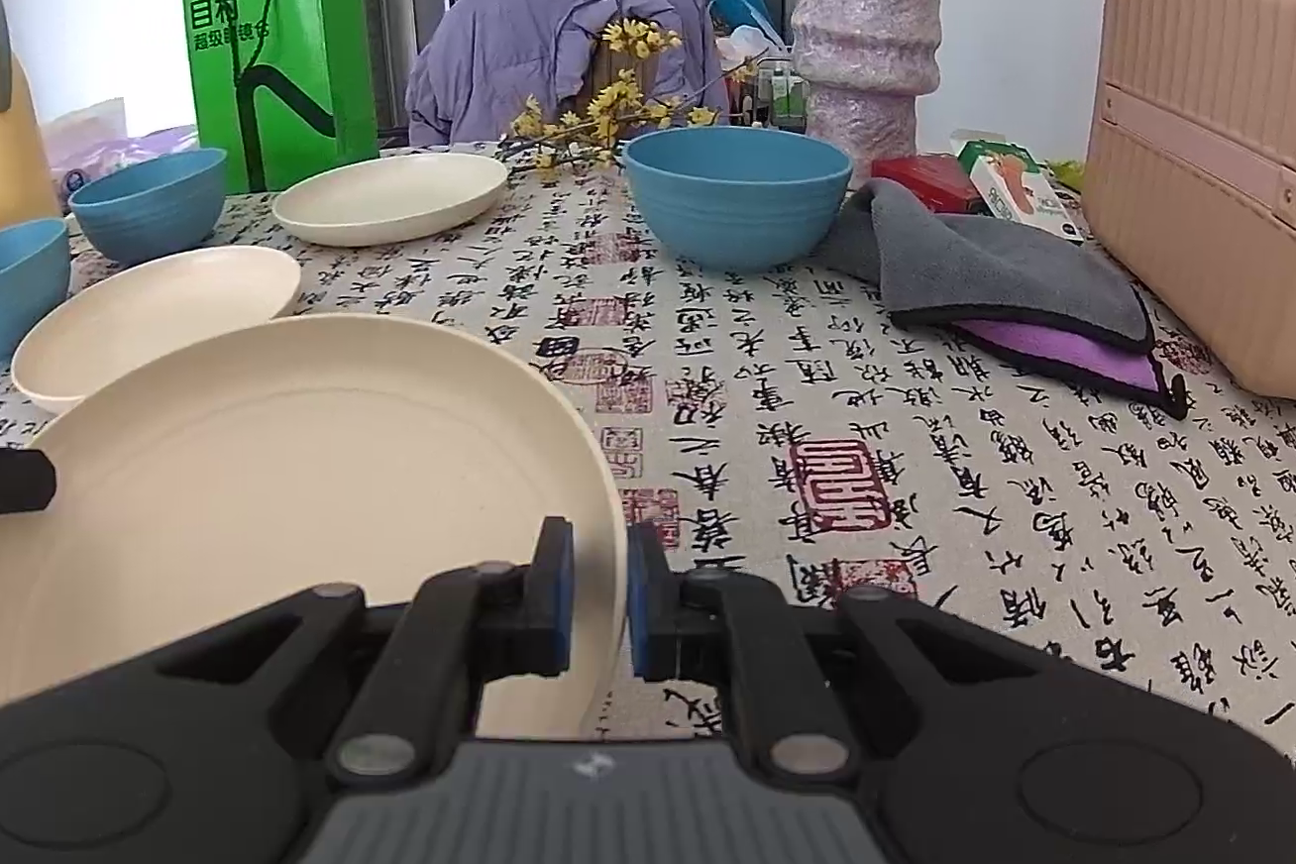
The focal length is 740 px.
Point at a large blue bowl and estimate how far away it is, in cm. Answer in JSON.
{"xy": [729, 196], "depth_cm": 39.8}
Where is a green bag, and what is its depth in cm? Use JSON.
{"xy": [277, 31], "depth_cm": 61.3}
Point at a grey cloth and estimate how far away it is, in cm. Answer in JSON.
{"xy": [943, 269], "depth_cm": 36.2}
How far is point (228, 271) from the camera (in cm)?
46.1
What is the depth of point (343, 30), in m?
0.65
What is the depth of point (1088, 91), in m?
0.72
